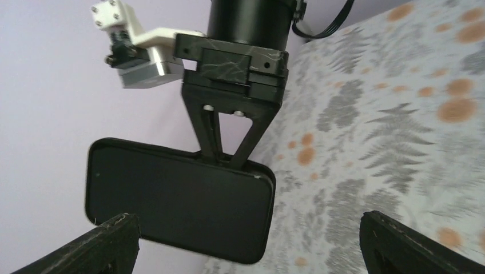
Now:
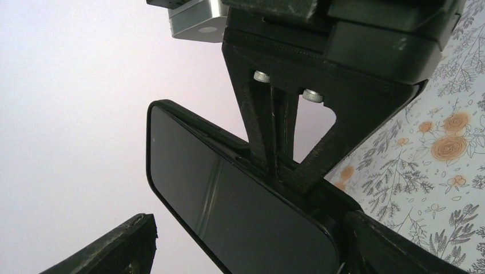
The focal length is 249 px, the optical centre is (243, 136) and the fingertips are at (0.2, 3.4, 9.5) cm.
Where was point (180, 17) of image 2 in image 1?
[131, 75]
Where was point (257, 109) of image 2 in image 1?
[205, 126]
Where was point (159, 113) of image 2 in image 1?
[107, 150]
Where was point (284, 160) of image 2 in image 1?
[221, 156]
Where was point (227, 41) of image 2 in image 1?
[185, 90]
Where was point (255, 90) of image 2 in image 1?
[202, 115]
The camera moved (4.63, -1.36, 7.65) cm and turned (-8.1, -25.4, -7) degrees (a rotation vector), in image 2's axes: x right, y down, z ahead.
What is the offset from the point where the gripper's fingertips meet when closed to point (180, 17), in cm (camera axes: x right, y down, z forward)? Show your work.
Match in image 1: (131, 75)
Lens distortion: small
Without the rotation = (131, 75) rotated by (8.1, 25.4, 7) degrees = (256, 36)
Disparity in x = 256 - 180 = 76 px
Pixels from centre = 256 - 243 = 13 px
Depth = (focal length * move right - pixels from centre * move ahead) / disparity = (249 * 4.63 - 13 * 7.65) / 76 = (1152.87 - 99.45) / 76 = 1053.42 / 76 = 13.9 cm
Right of the camera = (x - centre x) * depth / focal length = (180 - 243) * 13.9 / 249 = -3.5 cm
Down from the camera = (y - centre y) * depth / focal length = (17 - 136) * 13.9 / 249 = -6.6 cm
Offset = (right, down, depth) - fingertips = (-3.5, -6.6, 13.9) - (0.2, 3.4, 9.5) = (-3.7, -10.0, 4.4) cm
Between the fingers? no
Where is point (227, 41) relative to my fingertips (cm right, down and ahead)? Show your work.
Match in image 1: (185, 90)
Lens distortion: small
Without the rotation = (185, 90) rotated by (8.1, 25.4, 7) degrees = (306, 52)
Disparity in x = 306 - 227 = 79 px
Pixels from centre = 306 - 243 = 63 px
Depth = (focal length * move right - pixels from centre * move ahead) / disparity = (249 * 4.63 - 63 * 7.65) / 79 = (1152.87 - 481.95) / 79 = 670.92 / 79 = 8.5 cm
Right of the camera = (x - centre x) * depth / focal length = (227 - 243) * 8.5 / 249 = -0.5 cm
Down from the camera = (y - centre y) * depth / focal length = (41 - 136) * 8.5 / 249 = -3.2 cm
Offset = (right, down, depth) - fingertips = (-0.5, -3.2, 8.5) - (0.2, 3.4, 9.5) = (-0.7, -6.6, -1.0) cm
Between the fingers? no
